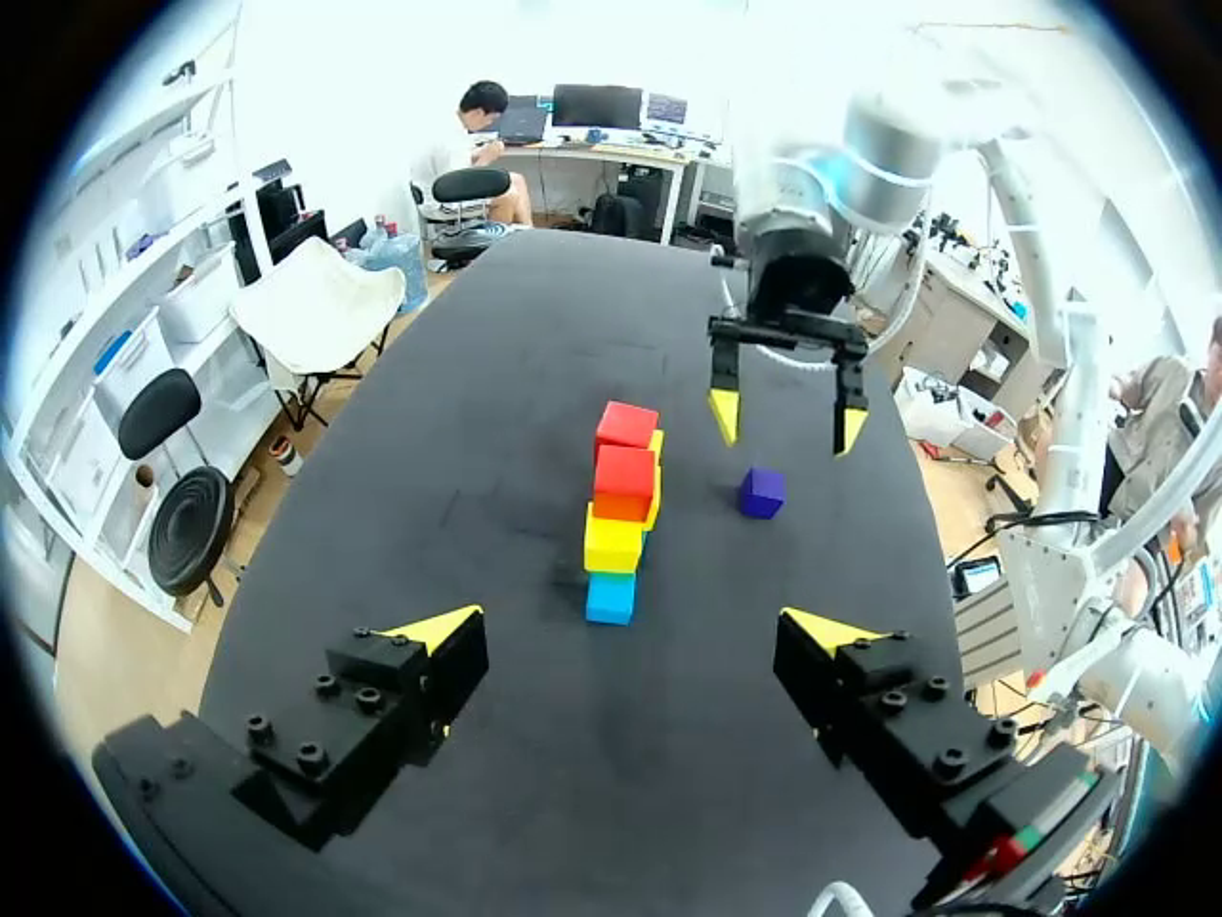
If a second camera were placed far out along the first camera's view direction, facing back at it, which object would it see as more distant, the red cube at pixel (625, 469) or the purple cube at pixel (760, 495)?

The red cube.

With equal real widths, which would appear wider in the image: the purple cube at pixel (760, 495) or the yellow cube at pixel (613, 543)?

The yellow cube.

